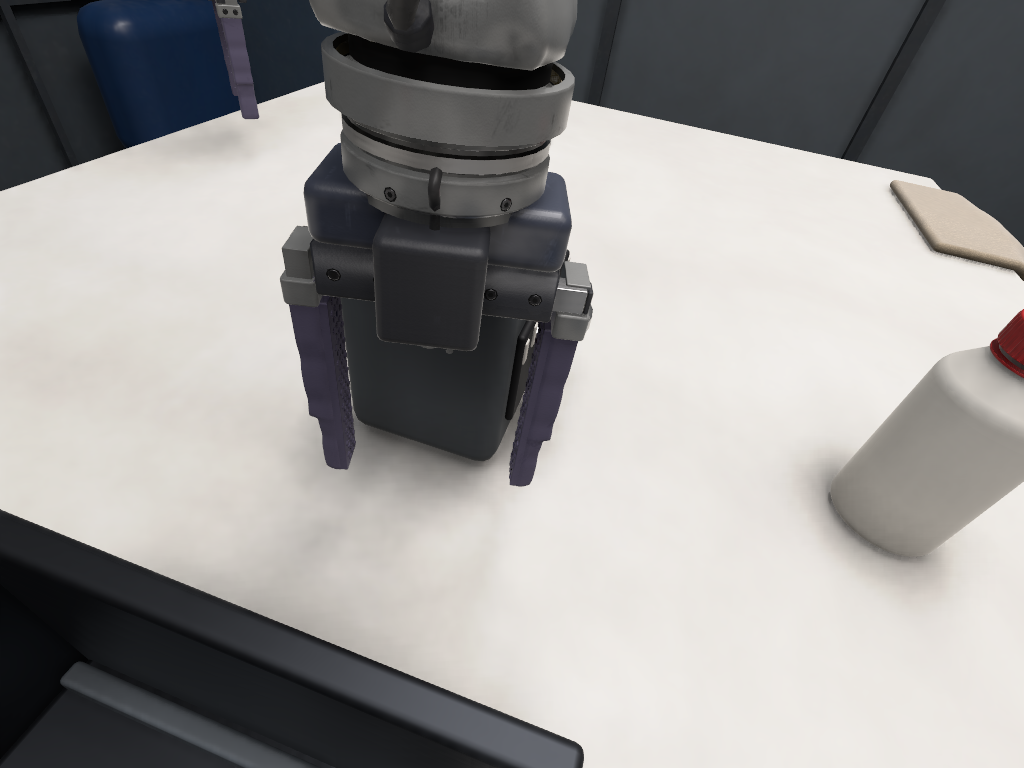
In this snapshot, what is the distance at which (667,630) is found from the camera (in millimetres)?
267

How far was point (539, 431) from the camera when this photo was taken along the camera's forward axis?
0.767 feet

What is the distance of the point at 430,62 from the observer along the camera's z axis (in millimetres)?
121

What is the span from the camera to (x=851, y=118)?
2450mm

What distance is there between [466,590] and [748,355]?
1.076ft

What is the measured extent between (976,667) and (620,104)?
2943mm

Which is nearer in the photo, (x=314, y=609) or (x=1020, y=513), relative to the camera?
(x=314, y=609)

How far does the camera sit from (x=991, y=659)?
0.907ft

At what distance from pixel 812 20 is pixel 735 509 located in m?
2.84

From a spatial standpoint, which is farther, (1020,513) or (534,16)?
(1020,513)

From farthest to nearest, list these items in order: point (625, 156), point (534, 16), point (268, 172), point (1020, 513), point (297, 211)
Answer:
point (625, 156), point (268, 172), point (297, 211), point (1020, 513), point (534, 16)

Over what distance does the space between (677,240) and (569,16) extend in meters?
0.52

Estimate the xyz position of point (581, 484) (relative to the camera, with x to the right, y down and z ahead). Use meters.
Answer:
(0.045, 0.064, 0.329)

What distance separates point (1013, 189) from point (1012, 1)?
80.5 centimetres

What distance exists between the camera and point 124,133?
80.89 inches

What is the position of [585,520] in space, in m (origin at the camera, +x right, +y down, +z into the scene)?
(0.044, 0.082, 0.310)

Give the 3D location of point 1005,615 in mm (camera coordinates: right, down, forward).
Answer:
(285, 134, 297)

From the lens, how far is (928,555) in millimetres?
321

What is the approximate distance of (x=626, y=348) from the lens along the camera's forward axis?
44.2cm

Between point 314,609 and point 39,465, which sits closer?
point 314,609

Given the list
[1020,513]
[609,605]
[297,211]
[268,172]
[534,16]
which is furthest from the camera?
[268,172]

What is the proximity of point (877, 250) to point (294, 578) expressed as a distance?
75.7cm

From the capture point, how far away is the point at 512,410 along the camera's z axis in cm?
30.7
